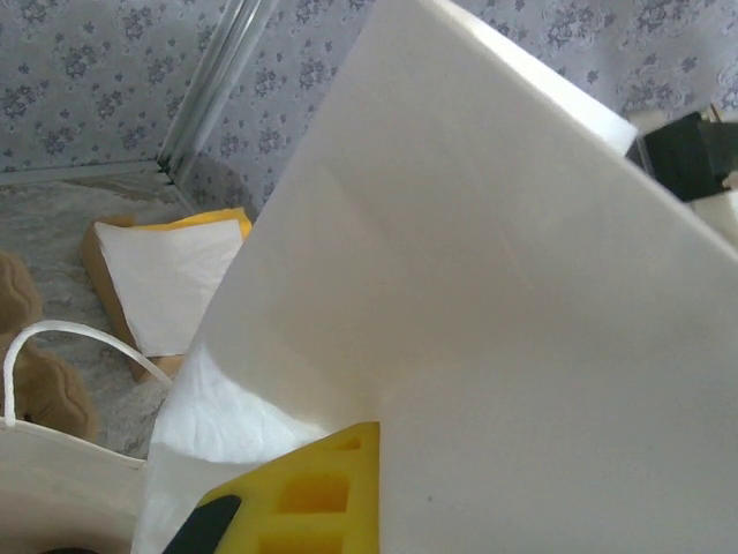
Q1. From this vantage point, how far off is point column 452, row 169 in inches?
A1. 3.3 in

Q2. Ranking point column 133, row 427 and point column 326, row 336 by distance from the camera, which comes out farther?
A2. point column 133, row 427

Q3. Where along the depth axis is point column 182, row 353, counting from the camera in inches?
A3. 20.5 in

Q4. What's the depth to point column 393, row 492 in inches?
A4. 2.5 in

Q5. depth of point column 36, row 279
Give it in inches.
A5. 20.8 in

Q6. How far is point column 108, row 249 from where the picture was taken in inches?
A6. 21.5 in

Q7. Please determine how far apart point column 452, row 169 and point column 393, row 492 are. Give it in inches.
A7. 2.2 in

